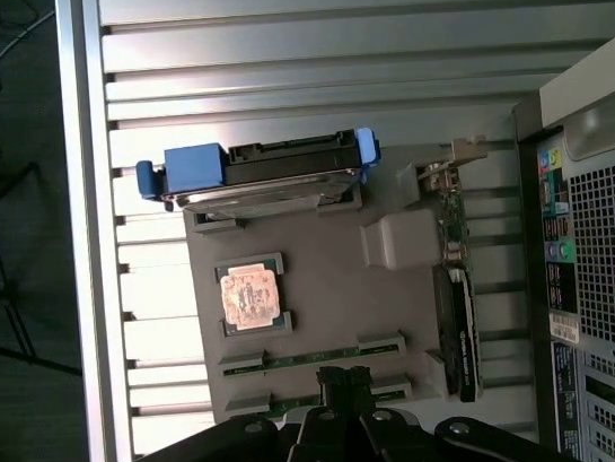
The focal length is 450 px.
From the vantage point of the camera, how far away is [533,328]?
35.1cm

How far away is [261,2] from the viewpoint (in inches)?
14.86

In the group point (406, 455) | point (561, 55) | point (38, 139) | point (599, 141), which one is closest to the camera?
point (406, 455)

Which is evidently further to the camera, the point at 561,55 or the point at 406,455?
the point at 561,55

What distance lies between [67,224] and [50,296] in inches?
7.86

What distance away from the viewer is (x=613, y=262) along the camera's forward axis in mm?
271

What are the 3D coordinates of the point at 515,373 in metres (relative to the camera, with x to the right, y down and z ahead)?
(0.174, 0.119, 0.363)

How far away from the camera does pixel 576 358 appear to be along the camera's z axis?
33.6 cm

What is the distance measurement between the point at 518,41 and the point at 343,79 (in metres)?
0.152

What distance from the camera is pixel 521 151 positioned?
1.159ft

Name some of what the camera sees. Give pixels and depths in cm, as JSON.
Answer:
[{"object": "processor chip", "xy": [253, 298], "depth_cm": 34.6}, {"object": "ram", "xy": [304, 362], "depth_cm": 34.6}]

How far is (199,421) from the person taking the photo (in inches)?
14.30

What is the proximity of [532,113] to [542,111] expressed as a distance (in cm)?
1.5

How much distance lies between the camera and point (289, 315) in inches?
13.68

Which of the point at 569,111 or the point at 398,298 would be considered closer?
the point at 569,111

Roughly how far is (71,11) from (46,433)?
1.205 m

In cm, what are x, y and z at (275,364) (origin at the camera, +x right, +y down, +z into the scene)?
(-2.5, 10.4, 34.4)

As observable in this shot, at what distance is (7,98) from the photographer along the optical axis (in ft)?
3.973
